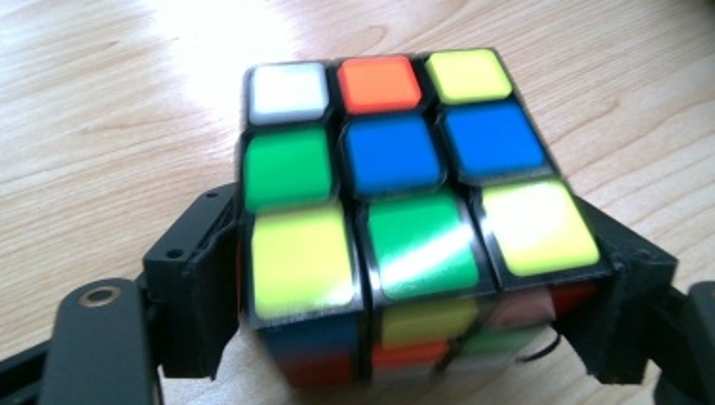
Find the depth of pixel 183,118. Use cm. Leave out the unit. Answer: 16.4
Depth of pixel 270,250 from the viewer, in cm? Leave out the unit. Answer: 6.5
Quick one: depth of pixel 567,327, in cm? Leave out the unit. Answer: 8.0
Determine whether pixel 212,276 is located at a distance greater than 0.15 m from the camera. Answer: no
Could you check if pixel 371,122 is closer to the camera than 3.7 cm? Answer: no
